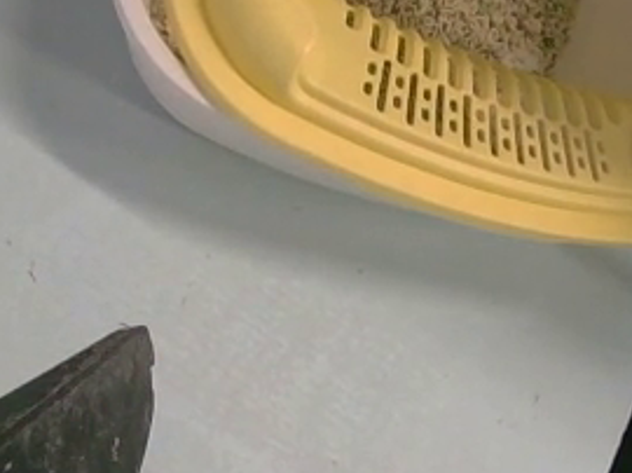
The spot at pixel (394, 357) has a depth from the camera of 43 centimetres.
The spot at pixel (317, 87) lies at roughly 34 centimetres from the camera.
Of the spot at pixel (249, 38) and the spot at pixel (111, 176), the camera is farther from the spot at pixel (111, 176).
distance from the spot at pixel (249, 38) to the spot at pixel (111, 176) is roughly 10 centimetres
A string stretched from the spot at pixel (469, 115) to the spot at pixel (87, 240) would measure 16 centimetres.
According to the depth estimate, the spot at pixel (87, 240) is 39 centimetres from the camera.
